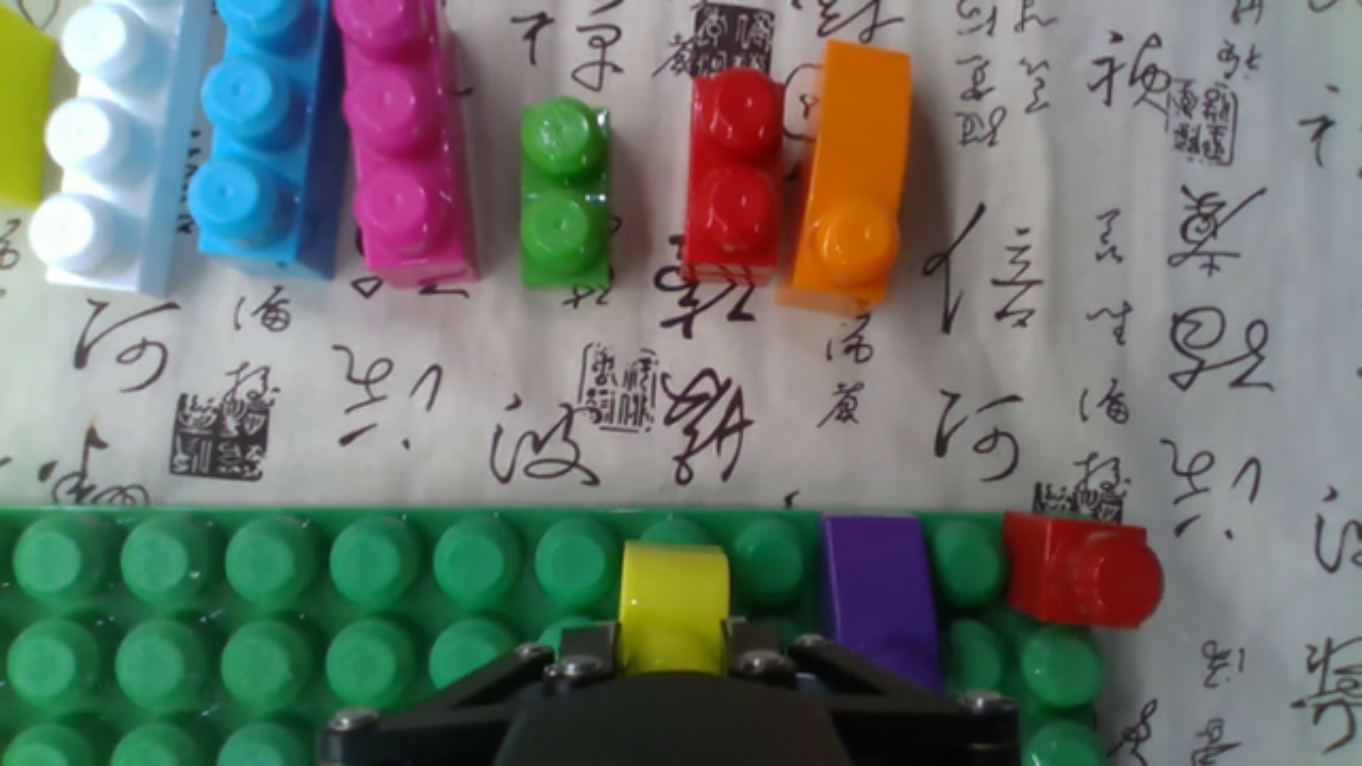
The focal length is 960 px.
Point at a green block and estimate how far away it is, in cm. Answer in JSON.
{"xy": [565, 128], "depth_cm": 31.8}
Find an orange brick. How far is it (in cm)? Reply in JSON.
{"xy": [854, 171], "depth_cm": 32.2}
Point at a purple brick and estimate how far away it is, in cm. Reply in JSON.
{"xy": [877, 596], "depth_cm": 29.7}
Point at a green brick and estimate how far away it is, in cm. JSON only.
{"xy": [271, 618], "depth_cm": 30.4}
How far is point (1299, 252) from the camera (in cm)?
37.0
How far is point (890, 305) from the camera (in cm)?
35.8
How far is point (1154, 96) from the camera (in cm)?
37.2
